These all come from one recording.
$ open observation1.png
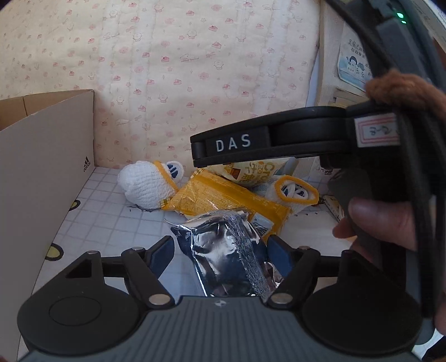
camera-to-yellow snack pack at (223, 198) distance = 7.7 inches
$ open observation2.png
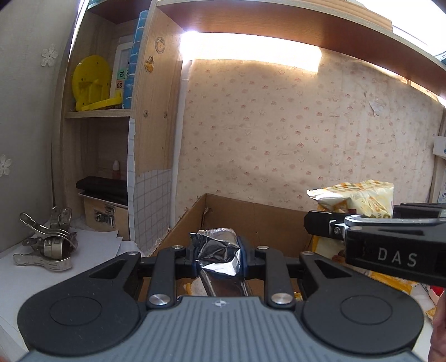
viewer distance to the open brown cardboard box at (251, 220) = 15.2 inches
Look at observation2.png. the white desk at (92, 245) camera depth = 13.4 inches
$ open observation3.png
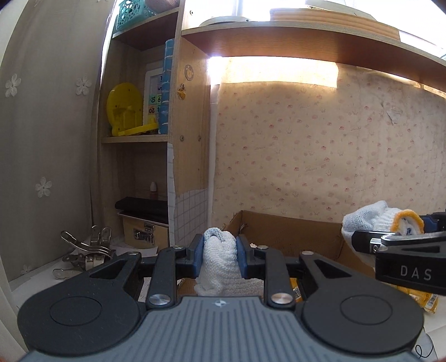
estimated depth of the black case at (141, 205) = 16.7 inches
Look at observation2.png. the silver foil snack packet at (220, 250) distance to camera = 4.6 inches
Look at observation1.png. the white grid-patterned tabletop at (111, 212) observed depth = 8.2 inches
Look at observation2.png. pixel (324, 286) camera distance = 2.5 inches
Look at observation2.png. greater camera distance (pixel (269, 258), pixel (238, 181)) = Pixel (238, 181)
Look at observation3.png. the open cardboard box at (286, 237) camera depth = 15.5 inches
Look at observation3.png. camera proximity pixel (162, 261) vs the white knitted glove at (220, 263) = Pixel (162, 261)
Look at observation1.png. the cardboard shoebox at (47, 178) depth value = 5.5 inches
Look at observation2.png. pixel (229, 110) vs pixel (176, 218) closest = Pixel (229, 110)
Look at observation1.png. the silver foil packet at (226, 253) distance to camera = 4.9 inches
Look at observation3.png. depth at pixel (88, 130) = 12.9 inches
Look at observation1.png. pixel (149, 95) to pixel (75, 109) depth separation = 2.2 inches
